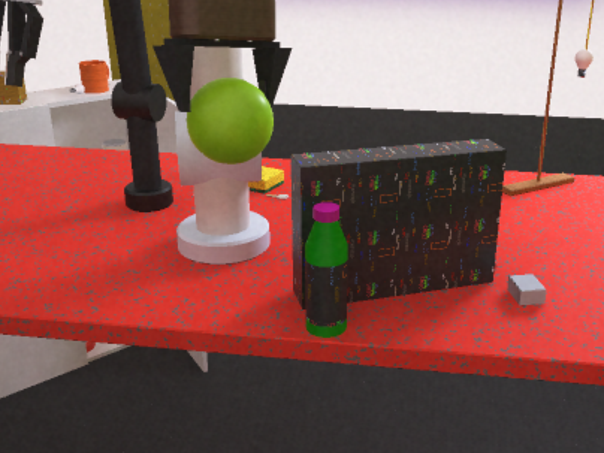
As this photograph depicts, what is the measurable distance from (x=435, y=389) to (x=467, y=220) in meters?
1.488

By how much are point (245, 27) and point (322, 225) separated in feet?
0.843

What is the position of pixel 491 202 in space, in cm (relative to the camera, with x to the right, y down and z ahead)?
(24.9, -3.1, 92.6)

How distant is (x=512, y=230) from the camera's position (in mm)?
1138

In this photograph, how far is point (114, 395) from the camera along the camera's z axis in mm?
2315

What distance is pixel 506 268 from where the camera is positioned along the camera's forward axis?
101.7 cm

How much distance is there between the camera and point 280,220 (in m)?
1.189

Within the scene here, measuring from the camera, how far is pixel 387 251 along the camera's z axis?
3.010 ft

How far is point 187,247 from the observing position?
3.433 ft

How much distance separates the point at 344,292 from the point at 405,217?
13.4 centimetres

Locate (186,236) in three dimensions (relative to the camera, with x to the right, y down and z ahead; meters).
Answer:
(-0.167, 0.015, 1.049)

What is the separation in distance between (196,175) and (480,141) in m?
0.391

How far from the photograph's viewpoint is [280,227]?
1.161 m

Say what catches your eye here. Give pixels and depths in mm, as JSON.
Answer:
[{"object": "block", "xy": [527, 289], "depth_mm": 913}, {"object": "box", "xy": [404, 214], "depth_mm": 902}, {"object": "bottle", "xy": [326, 274], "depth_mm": 824}]

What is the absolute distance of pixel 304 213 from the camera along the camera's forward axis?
867mm
